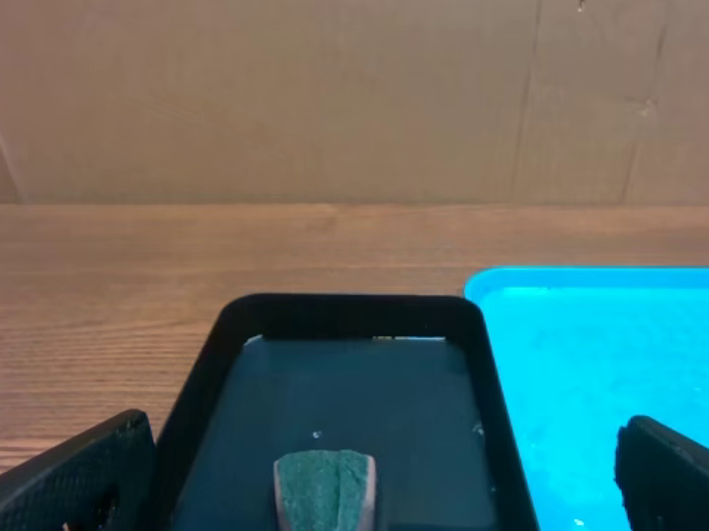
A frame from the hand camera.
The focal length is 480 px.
Input: How far away does the tray at pixel (652,356) sit from the point where this was shot? Use inches.
Output: 13.5 inches.
Input: Looking at this photo, what's the depth of the green sponge at pixel (325,490)? Use inches.
Output: 9.3 inches.
Input: Quick one: depth of the point at (129,332)? Use inches.
Output: 15.7 inches.
Input: If you measured straight from the point at (129,332) to the point at (327,168) with a ruler, what would you get? Use inches.
Output: 12.2 inches.
